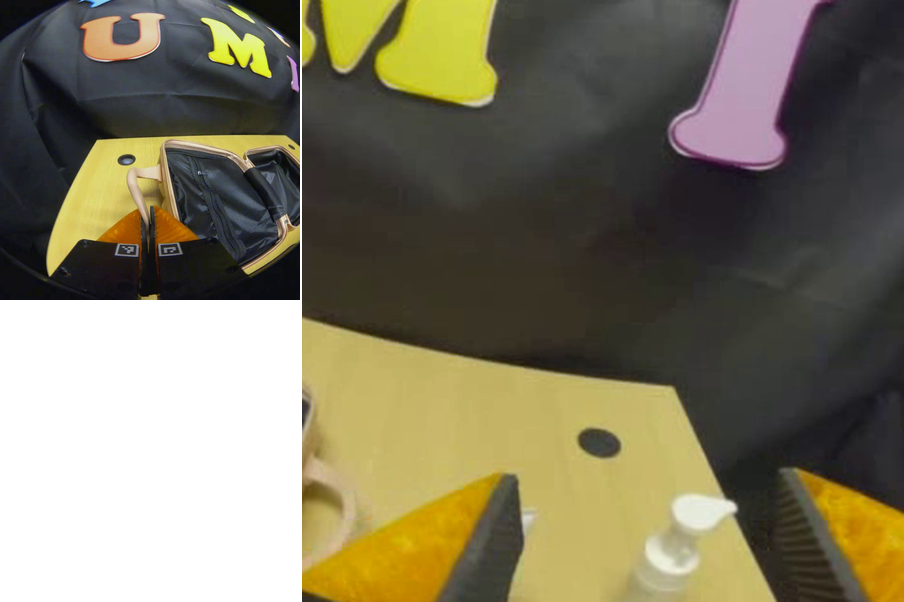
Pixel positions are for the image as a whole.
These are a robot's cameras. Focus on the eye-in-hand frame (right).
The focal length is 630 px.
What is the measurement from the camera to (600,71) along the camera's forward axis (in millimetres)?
724

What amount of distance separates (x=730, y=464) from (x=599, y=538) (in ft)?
1.694

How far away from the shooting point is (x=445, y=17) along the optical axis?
2.196 ft

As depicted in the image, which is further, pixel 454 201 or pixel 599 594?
pixel 454 201

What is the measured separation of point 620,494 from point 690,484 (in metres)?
0.100

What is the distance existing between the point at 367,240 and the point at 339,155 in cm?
13.5

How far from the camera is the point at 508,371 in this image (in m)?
0.879

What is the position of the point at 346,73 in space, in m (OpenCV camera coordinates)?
(-0.323, -0.315, 0.685)

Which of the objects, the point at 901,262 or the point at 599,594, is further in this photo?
the point at 901,262

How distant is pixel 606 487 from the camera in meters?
0.710

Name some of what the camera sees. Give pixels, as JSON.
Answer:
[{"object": "small clear pump bottle", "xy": [667, 564]}]

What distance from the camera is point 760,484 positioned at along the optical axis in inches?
44.61

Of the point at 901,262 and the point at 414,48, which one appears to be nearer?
the point at 414,48

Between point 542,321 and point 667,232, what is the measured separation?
8.98 inches

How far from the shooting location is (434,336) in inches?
34.48

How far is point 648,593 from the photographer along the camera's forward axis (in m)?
0.451

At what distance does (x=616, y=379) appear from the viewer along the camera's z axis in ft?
3.122

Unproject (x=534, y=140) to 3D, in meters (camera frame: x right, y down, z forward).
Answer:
(-0.086, -0.226, 0.757)
